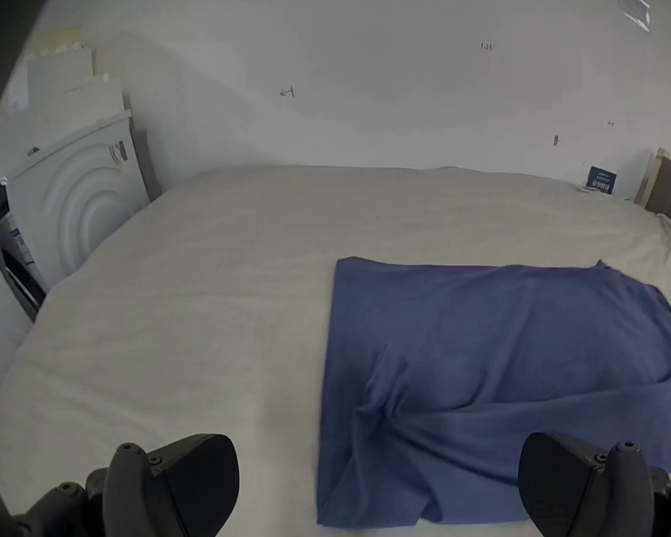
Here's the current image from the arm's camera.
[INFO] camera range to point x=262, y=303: 357 mm
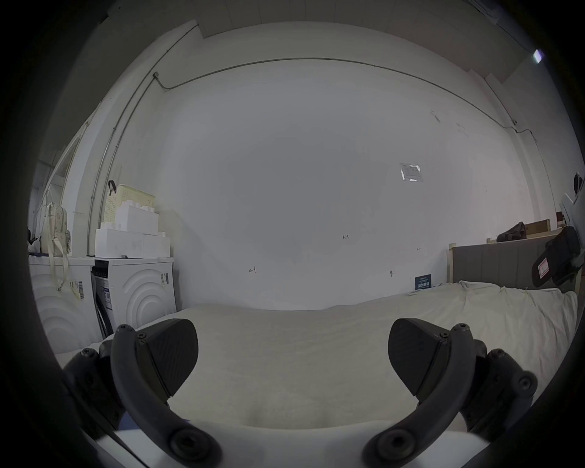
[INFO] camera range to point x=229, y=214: 1190 mm
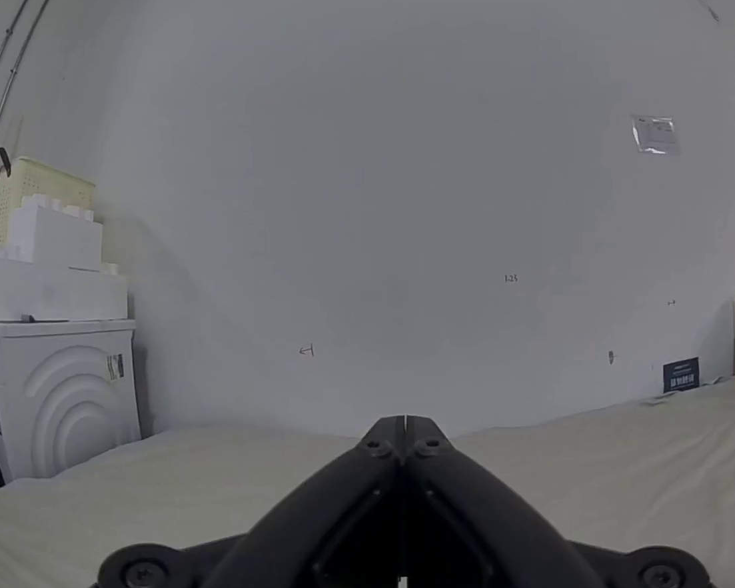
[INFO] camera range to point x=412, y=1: 1173 mm
